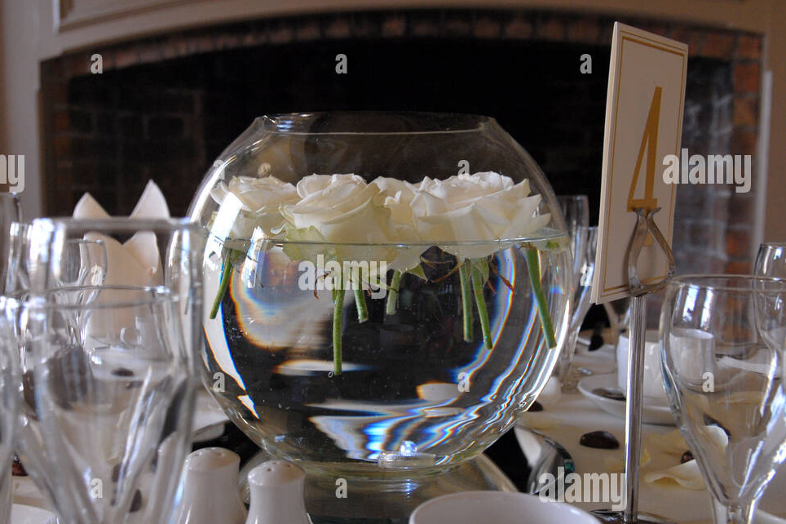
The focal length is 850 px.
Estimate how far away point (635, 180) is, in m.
0.63
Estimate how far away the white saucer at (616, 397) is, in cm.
92.7
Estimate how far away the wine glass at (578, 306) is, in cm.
102.8
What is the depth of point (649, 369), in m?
0.90
